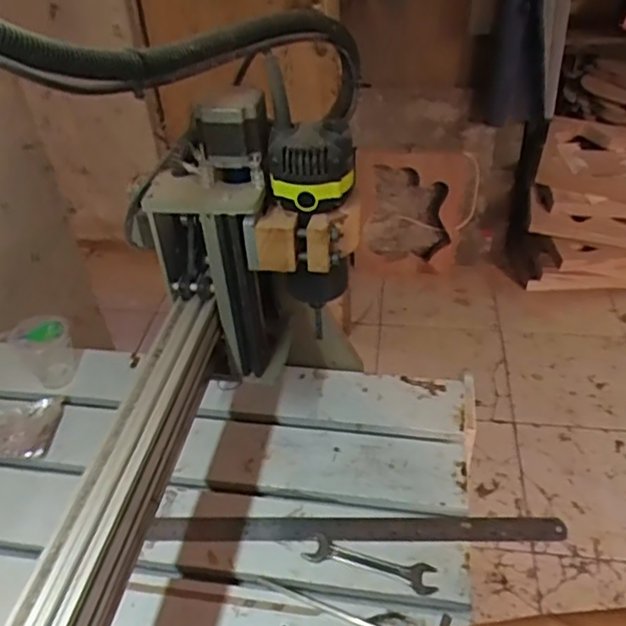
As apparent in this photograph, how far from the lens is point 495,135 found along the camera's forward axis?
1880mm

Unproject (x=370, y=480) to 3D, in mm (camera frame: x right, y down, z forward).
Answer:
(64, 188, 702)

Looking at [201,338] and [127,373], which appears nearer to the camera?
[201,338]

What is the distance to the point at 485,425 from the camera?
1.74 m

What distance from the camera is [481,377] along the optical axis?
187.4 centimetres

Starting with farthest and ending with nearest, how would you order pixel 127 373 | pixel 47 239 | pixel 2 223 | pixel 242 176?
pixel 47 239 > pixel 2 223 > pixel 127 373 > pixel 242 176

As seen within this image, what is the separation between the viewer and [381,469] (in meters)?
0.71

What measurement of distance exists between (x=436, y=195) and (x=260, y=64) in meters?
1.63

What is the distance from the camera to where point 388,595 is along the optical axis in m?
0.60

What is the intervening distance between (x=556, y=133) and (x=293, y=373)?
60.88 inches

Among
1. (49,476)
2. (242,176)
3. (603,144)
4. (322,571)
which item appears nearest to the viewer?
(242,176)

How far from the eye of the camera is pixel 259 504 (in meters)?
0.68

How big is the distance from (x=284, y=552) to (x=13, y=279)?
3.129 ft

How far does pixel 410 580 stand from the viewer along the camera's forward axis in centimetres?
60.9

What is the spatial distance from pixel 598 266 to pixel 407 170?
26.57 inches

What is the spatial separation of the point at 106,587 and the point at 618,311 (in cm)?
194.6

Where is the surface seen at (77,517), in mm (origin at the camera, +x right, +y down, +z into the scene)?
(-165, 143, 436)

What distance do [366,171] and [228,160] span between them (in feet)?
5.24

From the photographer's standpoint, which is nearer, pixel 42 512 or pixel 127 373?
pixel 42 512

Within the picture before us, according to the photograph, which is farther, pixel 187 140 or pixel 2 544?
pixel 2 544

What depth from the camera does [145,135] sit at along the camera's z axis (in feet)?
7.13

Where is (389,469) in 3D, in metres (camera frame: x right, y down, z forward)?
(0.087, 0.178, 0.711)

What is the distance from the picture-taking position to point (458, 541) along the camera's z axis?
25.09 inches
